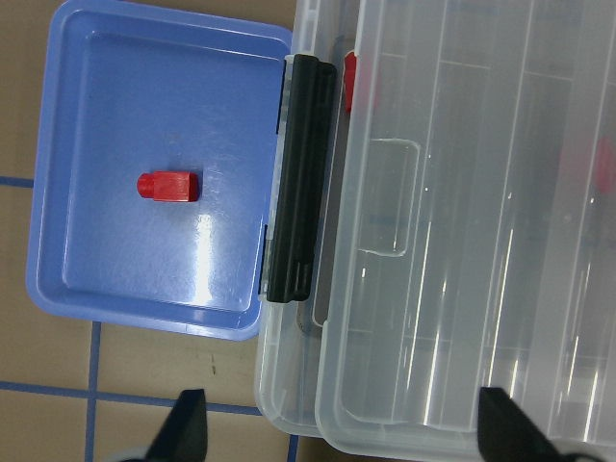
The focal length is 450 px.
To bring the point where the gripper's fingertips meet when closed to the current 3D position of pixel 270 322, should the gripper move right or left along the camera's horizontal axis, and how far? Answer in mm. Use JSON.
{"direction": "left", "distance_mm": 42}

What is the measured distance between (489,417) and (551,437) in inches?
8.83

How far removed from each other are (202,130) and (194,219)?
9.8 centimetres

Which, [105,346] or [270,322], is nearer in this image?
[270,322]

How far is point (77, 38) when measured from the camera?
467mm

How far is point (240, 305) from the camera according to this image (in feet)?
1.654

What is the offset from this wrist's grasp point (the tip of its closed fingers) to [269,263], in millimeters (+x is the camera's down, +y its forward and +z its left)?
(-34, 168, 43)

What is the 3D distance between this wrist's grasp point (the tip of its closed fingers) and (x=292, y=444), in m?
0.405

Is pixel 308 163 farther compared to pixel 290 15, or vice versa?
pixel 290 15

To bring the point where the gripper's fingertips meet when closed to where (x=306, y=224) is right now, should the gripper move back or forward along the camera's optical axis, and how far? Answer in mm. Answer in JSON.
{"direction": "forward", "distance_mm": 167}

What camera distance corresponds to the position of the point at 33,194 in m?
0.471

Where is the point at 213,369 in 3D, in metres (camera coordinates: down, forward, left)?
(0.159, 0.510, 0.113)

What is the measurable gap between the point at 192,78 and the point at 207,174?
4.08 inches

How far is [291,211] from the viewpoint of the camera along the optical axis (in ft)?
1.056

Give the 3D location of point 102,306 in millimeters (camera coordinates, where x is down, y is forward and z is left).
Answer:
(82, 482, 227)

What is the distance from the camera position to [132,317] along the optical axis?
0.478 meters

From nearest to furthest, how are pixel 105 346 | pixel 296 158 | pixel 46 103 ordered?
pixel 296 158 < pixel 46 103 < pixel 105 346

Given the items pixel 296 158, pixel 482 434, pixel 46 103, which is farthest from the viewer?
pixel 46 103

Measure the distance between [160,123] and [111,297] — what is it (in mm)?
201

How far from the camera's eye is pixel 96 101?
481 millimetres

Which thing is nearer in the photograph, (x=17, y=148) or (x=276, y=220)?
(x=276, y=220)

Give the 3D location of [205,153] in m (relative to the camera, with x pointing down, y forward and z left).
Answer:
(-0.084, 0.487, 0.116)

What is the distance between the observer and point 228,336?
0.480 m

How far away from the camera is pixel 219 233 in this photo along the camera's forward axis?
0.495 m

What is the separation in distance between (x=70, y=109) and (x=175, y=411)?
0.449 metres

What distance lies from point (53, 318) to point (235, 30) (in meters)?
0.374

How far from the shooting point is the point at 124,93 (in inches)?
18.91
